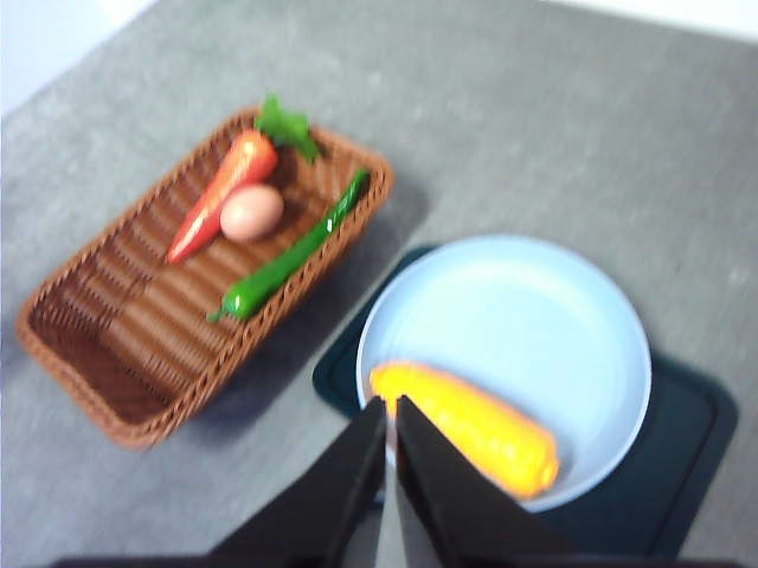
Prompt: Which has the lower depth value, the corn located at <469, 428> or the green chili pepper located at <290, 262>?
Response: corn

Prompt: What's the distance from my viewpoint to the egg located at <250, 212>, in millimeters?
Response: 472

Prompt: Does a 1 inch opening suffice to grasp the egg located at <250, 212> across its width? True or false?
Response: False

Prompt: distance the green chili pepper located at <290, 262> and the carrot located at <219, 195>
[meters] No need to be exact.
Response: 0.10

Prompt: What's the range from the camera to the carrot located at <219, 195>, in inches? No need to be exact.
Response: 19

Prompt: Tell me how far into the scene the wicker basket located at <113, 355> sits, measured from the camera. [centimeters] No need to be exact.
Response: 46

